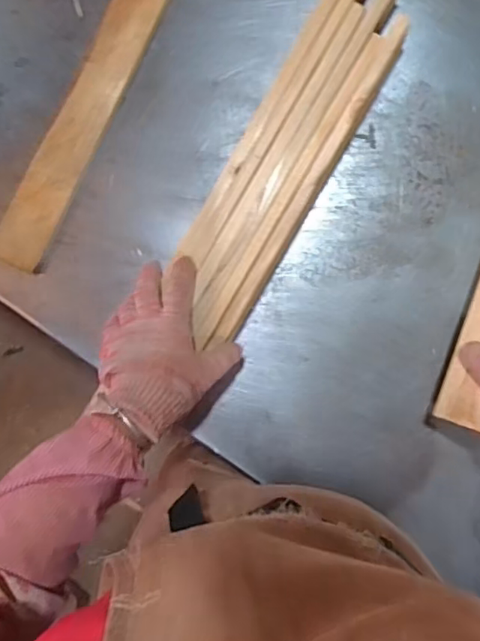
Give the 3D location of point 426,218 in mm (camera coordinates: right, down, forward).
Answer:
(206, -114, 602)

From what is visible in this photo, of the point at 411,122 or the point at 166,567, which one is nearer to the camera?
the point at 166,567

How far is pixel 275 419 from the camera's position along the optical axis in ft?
2.030

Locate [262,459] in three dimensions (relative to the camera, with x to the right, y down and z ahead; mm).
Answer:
(24, 146, 618)

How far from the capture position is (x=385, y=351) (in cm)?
61.2

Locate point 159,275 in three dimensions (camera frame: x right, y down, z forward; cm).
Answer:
(-8.1, -4.8, 56.1)

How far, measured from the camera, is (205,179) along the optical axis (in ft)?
2.028

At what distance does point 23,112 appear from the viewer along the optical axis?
61.2cm

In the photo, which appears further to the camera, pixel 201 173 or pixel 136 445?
pixel 201 173

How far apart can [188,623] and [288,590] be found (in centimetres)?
4.8

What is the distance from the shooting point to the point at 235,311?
561 millimetres

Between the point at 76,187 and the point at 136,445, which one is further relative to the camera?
the point at 76,187

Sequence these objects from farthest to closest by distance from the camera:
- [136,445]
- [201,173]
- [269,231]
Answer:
[201,173], [269,231], [136,445]

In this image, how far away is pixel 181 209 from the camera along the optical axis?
0.618 metres

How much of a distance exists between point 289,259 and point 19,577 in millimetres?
379

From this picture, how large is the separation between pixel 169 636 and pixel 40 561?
207 millimetres

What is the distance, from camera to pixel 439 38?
0.594 metres

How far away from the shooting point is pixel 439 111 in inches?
23.48

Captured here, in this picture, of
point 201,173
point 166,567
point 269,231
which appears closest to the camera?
point 166,567

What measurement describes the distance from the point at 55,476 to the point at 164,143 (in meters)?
0.359

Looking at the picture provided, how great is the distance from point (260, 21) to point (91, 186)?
0.887 ft

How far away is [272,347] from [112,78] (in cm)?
34.5

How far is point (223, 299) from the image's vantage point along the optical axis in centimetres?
56.1
